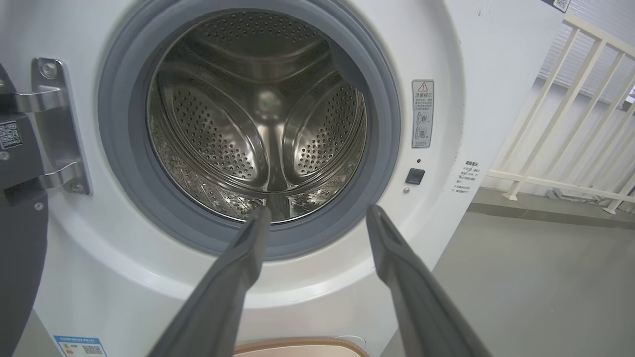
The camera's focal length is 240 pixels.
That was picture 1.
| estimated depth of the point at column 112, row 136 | 247 millimetres |
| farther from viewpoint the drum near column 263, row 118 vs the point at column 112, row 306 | the drum near column 263, row 118 |
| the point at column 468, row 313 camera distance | 764 millimetres |
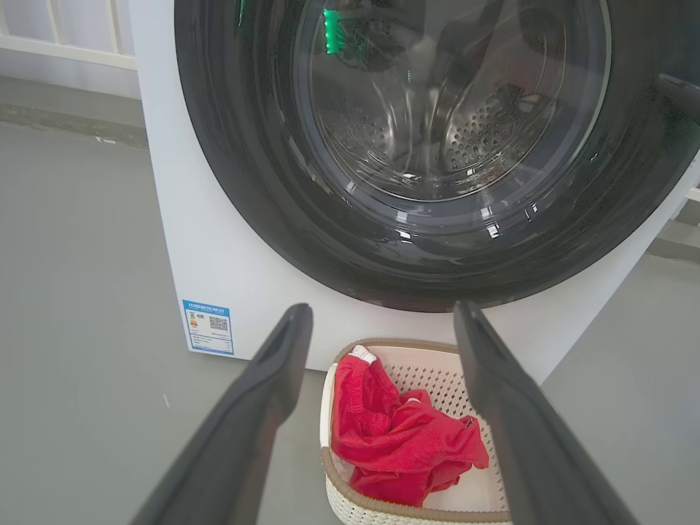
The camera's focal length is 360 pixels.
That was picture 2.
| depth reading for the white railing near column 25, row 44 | 1198 millimetres |
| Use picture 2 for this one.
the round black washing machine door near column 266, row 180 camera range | 391 millimetres |
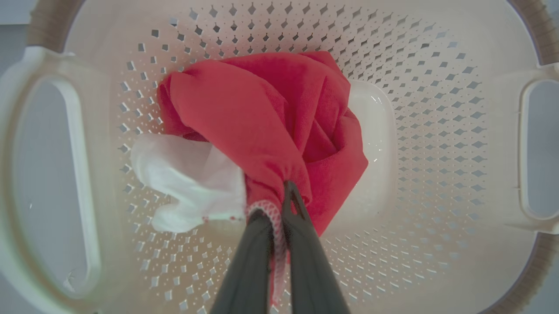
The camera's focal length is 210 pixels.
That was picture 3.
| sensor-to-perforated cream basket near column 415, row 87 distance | 179 millimetres |
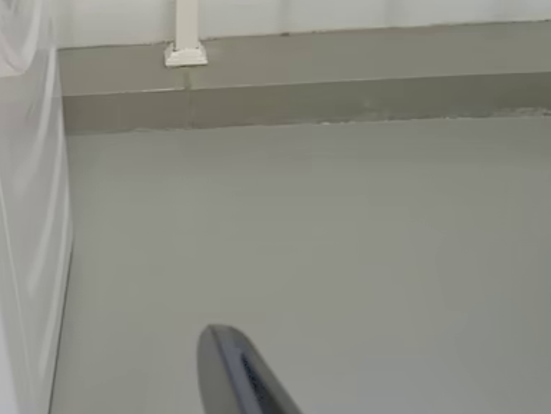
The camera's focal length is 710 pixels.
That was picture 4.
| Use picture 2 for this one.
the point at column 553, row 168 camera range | 388 millimetres |
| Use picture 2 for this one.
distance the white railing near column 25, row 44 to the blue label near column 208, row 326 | 1305 millimetres |
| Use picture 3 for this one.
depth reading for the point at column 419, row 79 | 174 millimetres |
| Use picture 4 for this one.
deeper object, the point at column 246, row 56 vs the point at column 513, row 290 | the point at column 246, row 56 |
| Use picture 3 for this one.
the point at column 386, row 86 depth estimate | 197 millimetres |
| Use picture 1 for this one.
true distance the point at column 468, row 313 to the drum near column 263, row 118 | 863 millimetres |
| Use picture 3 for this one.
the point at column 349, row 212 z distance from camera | 229 millimetres |
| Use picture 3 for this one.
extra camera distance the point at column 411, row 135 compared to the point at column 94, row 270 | 70 millimetres |
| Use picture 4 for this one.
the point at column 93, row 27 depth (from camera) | 1412 millimetres |
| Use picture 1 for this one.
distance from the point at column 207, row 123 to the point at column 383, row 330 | 627 millimetres |
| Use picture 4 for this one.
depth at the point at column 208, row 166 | 1180 millimetres |
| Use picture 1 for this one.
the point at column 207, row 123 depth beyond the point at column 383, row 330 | 122 millimetres |
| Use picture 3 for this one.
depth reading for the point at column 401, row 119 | 196 millimetres |
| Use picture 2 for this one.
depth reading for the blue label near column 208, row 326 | 575 millimetres |
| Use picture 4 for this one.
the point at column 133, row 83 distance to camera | 1284 millimetres |
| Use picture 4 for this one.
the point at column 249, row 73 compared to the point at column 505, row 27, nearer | the point at column 249, row 73 |
